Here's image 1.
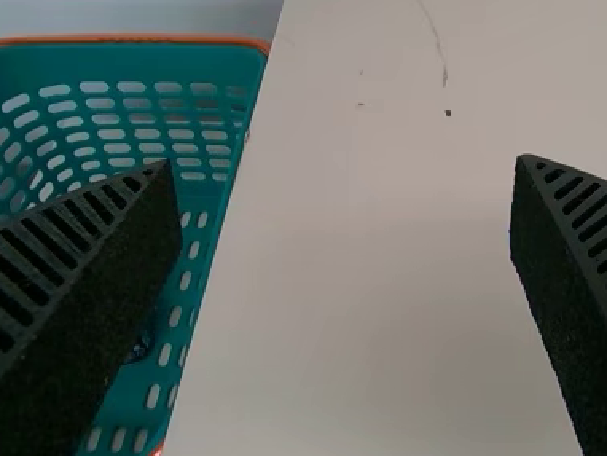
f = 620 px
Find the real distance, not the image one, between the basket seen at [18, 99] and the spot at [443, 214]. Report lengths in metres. 0.419
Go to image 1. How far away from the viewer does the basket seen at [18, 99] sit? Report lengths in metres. 0.581
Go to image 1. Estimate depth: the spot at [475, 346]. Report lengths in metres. 0.303
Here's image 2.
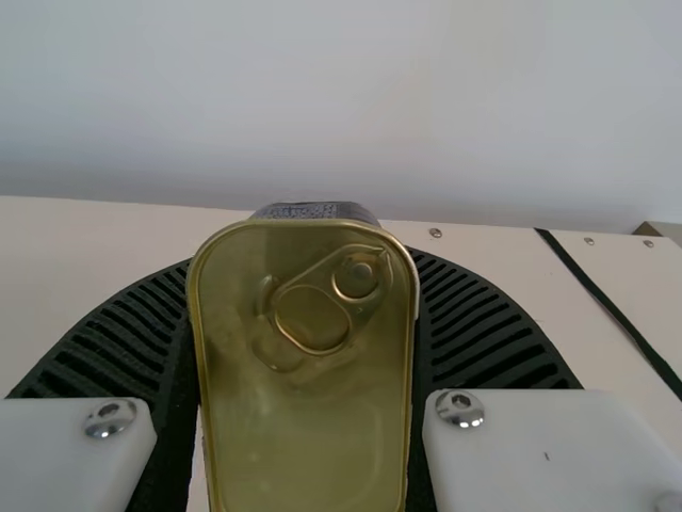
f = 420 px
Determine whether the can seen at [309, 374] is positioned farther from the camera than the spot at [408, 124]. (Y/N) N
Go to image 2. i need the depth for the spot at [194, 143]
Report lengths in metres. 0.359
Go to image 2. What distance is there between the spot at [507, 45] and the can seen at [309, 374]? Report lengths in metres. 0.395
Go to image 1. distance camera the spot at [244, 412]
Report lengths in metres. 0.299
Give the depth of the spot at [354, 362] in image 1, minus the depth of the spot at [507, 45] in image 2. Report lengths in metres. -0.080
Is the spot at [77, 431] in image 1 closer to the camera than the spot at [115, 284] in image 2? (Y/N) Y
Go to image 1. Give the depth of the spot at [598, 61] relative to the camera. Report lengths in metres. 0.410
